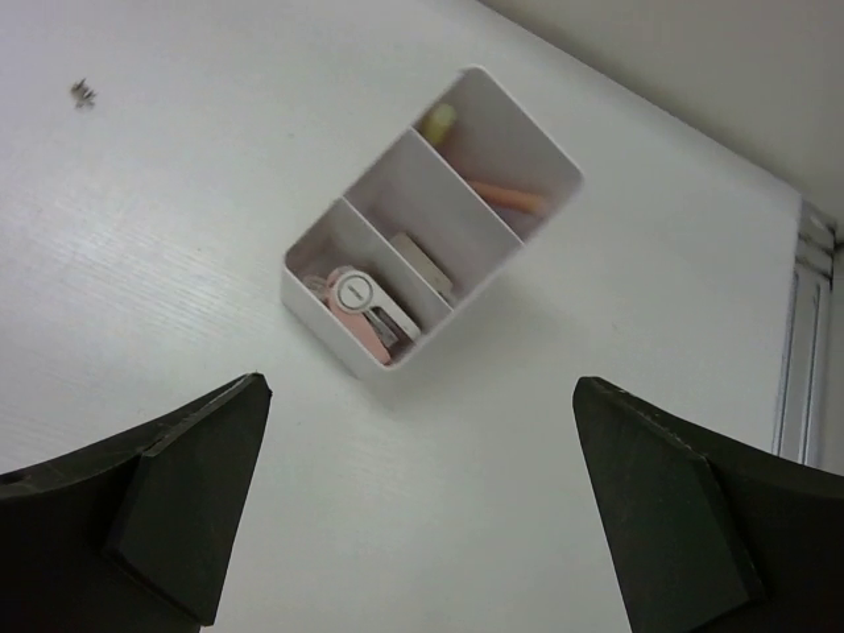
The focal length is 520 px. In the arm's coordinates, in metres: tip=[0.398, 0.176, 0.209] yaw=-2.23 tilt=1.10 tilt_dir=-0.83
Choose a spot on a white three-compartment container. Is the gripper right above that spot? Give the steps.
White three-compartment container: pixel (321, 321)
Spot straight below the gripper: (319, 412)
Gap right in the image ≈ -0.007 m
Gap up in the image ≈ 0.054 m
Image right, in the arm's axes = (cos(yaw), sin(yaw)) = (cos(-2.23), sin(-2.23)) = (-0.612, -0.790)
Image up, in the arm's axes = (-sin(yaw), cos(yaw)) = (0.790, -0.612)
Move = gap right × image right + gap up × image up = -0.007 × (-0.612, -0.790) + 0.054 × (0.790, -0.612) = (0.047, -0.028) m
New position = tip + move = (0.398, 0.176) + (0.047, -0.028) = (0.445, 0.148) m
Distance to move = √(0.047² + (-0.028)²) = 0.055 m
Lined up (within 0.02 m)? 0.055 ≥ 0.02, so no
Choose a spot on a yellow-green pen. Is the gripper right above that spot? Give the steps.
Yellow-green pen: pixel (439, 121)
Spot straight below the gripper: (319, 412)
Gap right in the image ≈ 0.046 m
Gap up in the image ≈ 0.157 m
Image right, in the arm's axes = (cos(yaw), sin(yaw)) = (cos(-2.23), sin(-2.23)) = (-0.612, -0.790)
Image up, in the arm's axes = (-sin(yaw), cos(yaw)) = (0.790, -0.612)
Move = gap right × image right + gap up × image up = 0.046 × (-0.612, -0.790) + 0.157 × (0.790, -0.612) = (0.096, -0.132) m
New position = tip + move = (0.398, 0.176) + (0.096, -0.132) = (0.494, 0.044) m
Distance to move = √(0.096² + (-0.132)²) = 0.163 m
Lined up (within 0.02 m)? 0.163 ≥ 0.02, so no
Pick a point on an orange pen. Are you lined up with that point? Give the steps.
Orange pen: pixel (508, 198)
Spot straight below the gripper: (319, 412)
Gap right in the image ≈ 0.101 m
Gap up in the image ≈ 0.130 m
Image right, in the arm's axes = (cos(yaw), sin(yaw)) = (cos(-2.23), sin(-2.23)) = (-0.612, -0.790)
Image up, in the arm's axes = (-sin(yaw), cos(yaw)) = (0.790, -0.612)
Move = gap right × image right + gap up × image up = 0.101 × (-0.612, -0.790) + 0.130 × (0.790, -0.612) = (0.041, -0.159) m
New position = tip + move = (0.398, 0.176) + (0.041, -0.159) = (0.439, 0.017) m
Distance to move = √(0.041² + (-0.159)²) = 0.164 m
Lined up (within 0.02 m)? 0.164 ≥ 0.02, so no
